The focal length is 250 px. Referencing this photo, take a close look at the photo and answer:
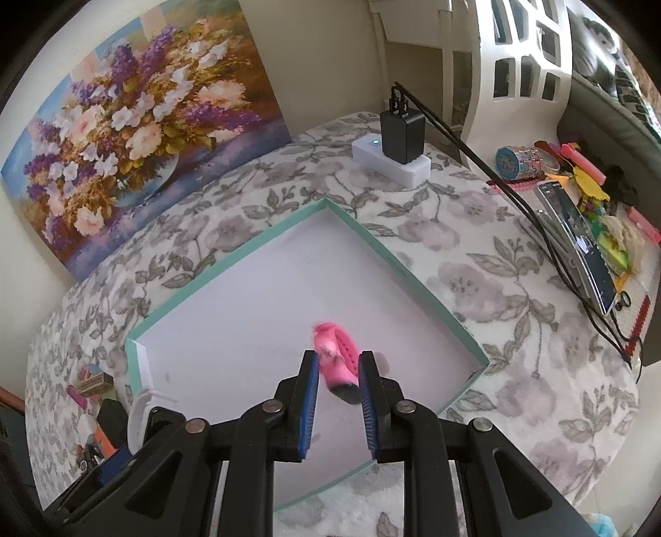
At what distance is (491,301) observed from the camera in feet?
0.683

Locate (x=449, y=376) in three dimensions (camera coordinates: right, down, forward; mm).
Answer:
(92, 69, 182)

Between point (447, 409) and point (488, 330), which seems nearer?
point (447, 409)

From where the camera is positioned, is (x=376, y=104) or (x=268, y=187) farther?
(x=376, y=104)

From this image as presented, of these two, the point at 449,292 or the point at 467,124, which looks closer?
the point at 449,292

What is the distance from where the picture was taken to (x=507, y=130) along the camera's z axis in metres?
0.286

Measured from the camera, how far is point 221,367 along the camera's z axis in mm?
220

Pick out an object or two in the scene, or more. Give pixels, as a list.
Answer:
- pink wristband [336, 357]

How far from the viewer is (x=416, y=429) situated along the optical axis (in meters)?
0.064

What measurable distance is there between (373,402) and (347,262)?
18.5 cm

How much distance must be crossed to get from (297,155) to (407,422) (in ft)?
1.393

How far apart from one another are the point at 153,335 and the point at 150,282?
0.102 meters

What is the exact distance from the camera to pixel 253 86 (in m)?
0.312

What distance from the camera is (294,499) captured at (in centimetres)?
15.2

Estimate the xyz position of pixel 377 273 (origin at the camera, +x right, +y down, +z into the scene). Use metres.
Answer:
(0.041, -0.017, 0.241)

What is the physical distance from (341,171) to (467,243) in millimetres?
203

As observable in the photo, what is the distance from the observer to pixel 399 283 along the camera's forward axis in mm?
228

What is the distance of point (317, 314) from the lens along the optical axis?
9.08 inches
